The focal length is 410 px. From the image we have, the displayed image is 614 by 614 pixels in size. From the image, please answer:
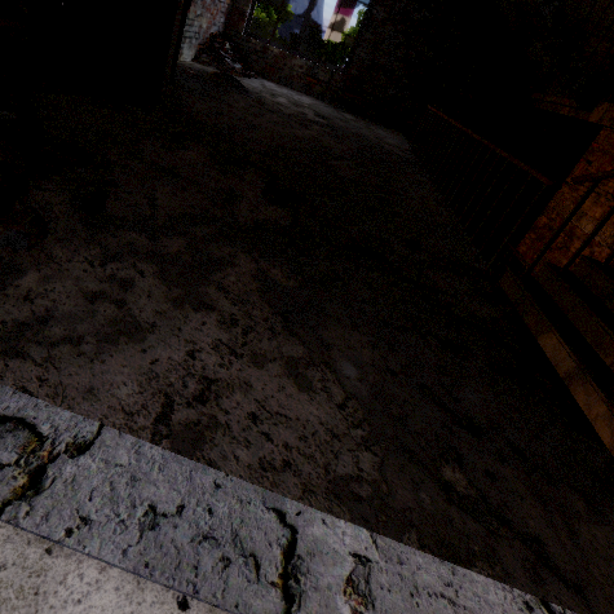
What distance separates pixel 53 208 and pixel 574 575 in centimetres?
246

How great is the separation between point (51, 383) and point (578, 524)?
1821mm

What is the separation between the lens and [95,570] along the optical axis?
91 cm

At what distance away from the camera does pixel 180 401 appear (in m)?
1.32

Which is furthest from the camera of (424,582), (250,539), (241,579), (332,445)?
(332,445)

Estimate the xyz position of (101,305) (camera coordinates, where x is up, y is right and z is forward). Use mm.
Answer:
(7, -785, 1506)

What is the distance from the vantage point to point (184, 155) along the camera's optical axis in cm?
314

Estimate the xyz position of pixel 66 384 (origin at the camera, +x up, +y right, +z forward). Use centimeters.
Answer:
(-23, -72, 120)

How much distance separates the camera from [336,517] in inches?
48.9

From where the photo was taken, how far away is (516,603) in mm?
1275

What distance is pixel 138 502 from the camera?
1043 mm

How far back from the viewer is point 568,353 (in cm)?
249

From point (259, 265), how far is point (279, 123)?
4113mm

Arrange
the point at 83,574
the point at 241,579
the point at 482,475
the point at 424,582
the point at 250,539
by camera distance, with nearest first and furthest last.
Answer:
the point at 83,574 → the point at 241,579 → the point at 250,539 → the point at 424,582 → the point at 482,475

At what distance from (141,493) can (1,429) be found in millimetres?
397

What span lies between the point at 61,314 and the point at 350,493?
3.71ft

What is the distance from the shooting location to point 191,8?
6.73 meters

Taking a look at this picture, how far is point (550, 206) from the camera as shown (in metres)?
10.4

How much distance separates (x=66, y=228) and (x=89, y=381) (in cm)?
93

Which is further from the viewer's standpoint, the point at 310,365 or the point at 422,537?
the point at 310,365

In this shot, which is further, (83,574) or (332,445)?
(332,445)

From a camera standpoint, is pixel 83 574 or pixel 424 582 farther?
pixel 424 582

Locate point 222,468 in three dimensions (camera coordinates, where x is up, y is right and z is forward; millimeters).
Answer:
(-455, -246, 1209)
